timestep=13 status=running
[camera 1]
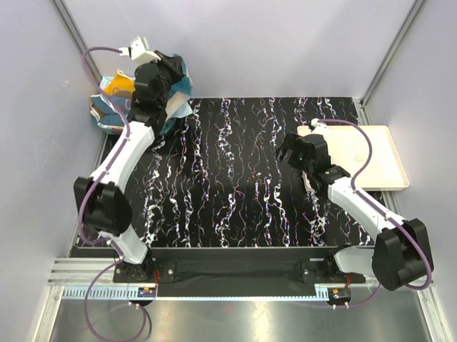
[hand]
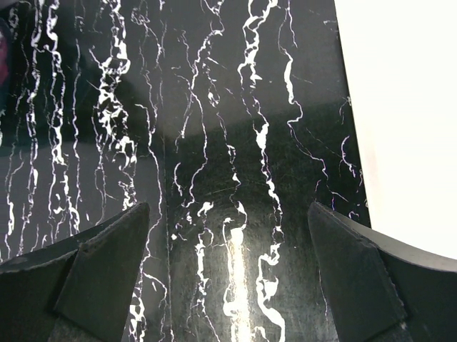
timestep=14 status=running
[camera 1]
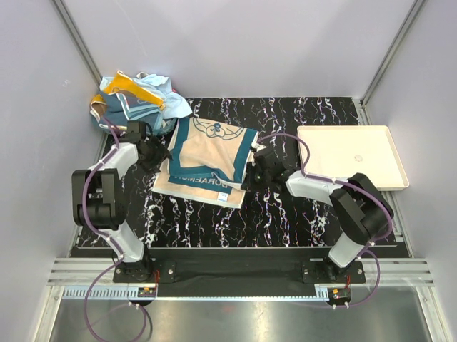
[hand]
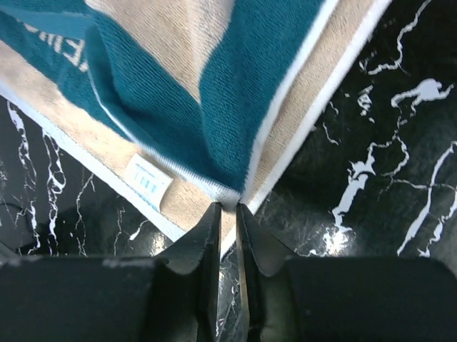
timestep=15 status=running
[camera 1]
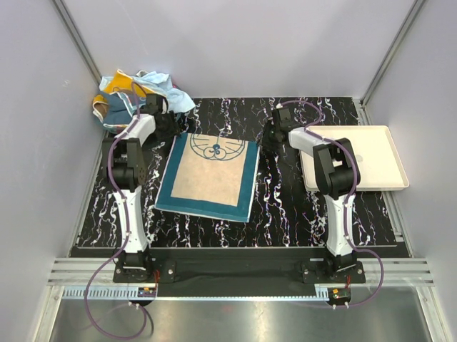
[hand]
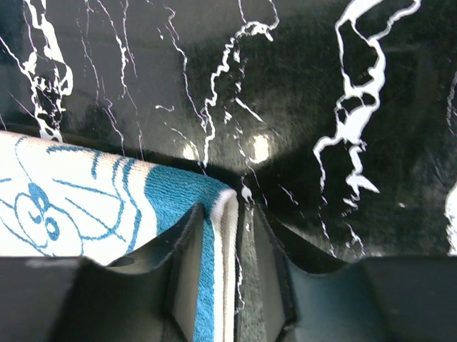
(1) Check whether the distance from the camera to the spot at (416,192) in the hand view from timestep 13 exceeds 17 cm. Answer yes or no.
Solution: yes
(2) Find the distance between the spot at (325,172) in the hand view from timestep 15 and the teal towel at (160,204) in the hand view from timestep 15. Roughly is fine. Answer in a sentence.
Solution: It comes to 9 cm.
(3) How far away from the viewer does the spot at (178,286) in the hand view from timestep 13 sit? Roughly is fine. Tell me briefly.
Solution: Estimated at 32 cm.
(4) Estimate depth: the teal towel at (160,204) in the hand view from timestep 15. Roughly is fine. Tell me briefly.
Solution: Around 16 cm.
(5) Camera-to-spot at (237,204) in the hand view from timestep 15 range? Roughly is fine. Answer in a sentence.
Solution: The spot at (237,204) in the hand view from timestep 15 sits about 16 cm away.
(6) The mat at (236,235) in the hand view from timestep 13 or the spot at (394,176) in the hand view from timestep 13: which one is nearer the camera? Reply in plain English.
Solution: The spot at (394,176) in the hand view from timestep 13, I think.
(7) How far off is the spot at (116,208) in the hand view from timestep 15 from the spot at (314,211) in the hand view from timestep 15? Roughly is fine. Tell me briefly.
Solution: Close to 13 cm.
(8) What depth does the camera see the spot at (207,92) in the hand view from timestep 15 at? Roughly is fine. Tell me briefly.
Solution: Close to 15 cm.
